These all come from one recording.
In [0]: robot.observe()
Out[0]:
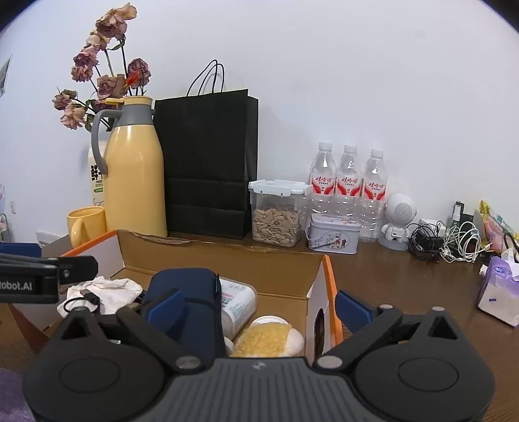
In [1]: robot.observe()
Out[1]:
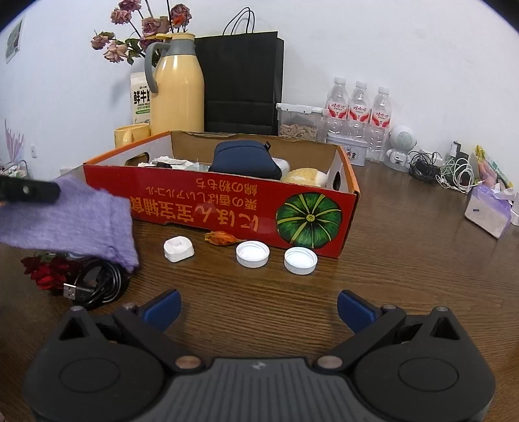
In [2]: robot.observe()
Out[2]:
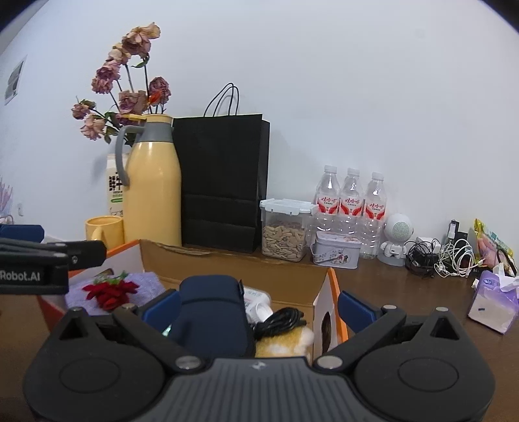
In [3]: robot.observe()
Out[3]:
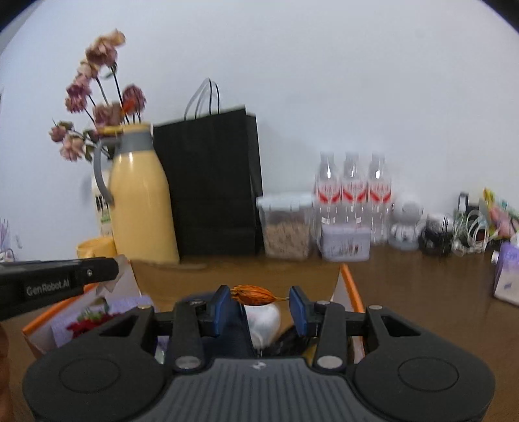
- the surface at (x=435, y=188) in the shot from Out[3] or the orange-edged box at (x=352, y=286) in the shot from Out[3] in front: the orange-edged box at (x=352, y=286) in the shot from Out[3]
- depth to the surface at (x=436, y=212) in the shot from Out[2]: 22 inches
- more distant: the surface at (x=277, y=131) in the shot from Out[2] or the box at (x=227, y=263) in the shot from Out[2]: the surface at (x=277, y=131) in the shot from Out[2]
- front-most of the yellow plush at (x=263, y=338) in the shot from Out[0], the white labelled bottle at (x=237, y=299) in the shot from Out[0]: the yellow plush
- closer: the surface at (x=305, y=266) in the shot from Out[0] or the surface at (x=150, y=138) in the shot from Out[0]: the surface at (x=305, y=266) in the shot from Out[0]
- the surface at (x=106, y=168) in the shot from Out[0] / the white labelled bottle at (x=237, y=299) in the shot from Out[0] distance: 14 inches
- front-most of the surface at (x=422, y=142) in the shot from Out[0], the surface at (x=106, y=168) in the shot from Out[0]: the surface at (x=106, y=168) in the shot from Out[0]
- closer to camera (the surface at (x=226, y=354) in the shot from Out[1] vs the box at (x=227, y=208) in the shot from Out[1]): the surface at (x=226, y=354) in the shot from Out[1]
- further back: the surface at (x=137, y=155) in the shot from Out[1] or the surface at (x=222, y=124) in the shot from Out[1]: the surface at (x=222, y=124) in the shot from Out[1]
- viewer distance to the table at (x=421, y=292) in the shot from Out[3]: 13 inches
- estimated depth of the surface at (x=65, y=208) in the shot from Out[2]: 33 inches
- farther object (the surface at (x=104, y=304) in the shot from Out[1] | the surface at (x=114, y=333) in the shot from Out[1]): the surface at (x=104, y=304) in the shot from Out[1]
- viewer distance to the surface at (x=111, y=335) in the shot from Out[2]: 3 inches
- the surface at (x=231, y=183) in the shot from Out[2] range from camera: 22 inches
